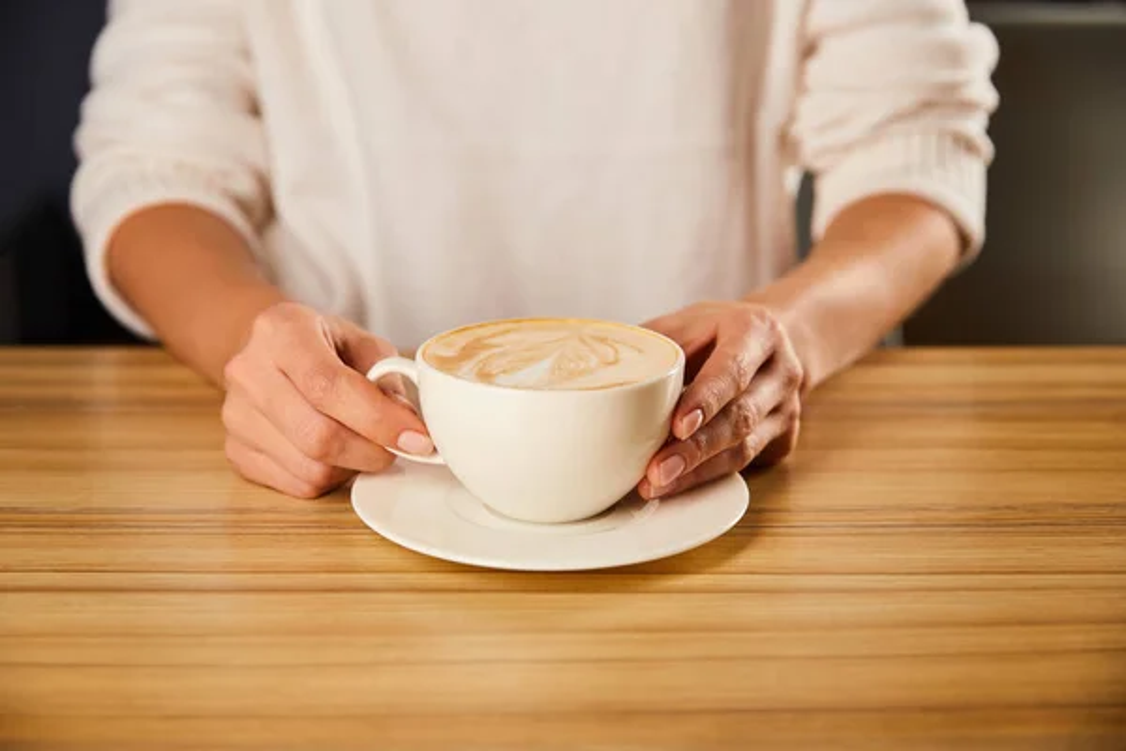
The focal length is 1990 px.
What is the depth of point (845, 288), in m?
1.052
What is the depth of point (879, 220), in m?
1.152
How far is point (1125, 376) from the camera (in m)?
1.076
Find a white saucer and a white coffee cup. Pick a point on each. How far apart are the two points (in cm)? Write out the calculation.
White saucer: at (539, 545), depth ~ 78.0 cm
White coffee cup: at (541, 438), depth ~ 77.2 cm
Offset across the image ~ 4.2 cm
Depth offset = 78.0 - 77.2 = 0.8 cm
Total distance = sqrt(offset across the image**2 + depth offset**2) = sqrt(4.2**2 + 0.8**2) = 4.3 cm
